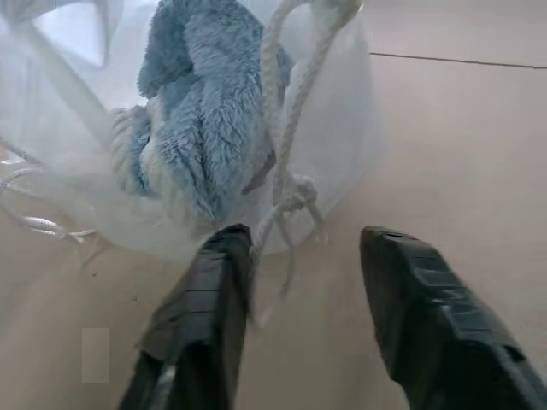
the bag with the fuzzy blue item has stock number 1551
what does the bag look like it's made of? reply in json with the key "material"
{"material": "translucent plastic"}

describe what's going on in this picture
a translucent whitish bag with a fuzzy blue item in it sits on a pale, beige surface. a knotted white cord hangs down in front of it, and two black gripper fingers reach in from the bottom of the view.

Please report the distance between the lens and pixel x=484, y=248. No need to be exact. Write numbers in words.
One hundred twenty-two millimetres.

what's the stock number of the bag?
it's 1551

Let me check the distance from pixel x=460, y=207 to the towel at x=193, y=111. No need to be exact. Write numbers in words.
One hundred seven millimetres.

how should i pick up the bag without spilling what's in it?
lift it gently by the cord

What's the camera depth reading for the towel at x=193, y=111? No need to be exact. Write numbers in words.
One hundred eleven millimetres.

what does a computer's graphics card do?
it handles the work of drawing images and video for the screen.

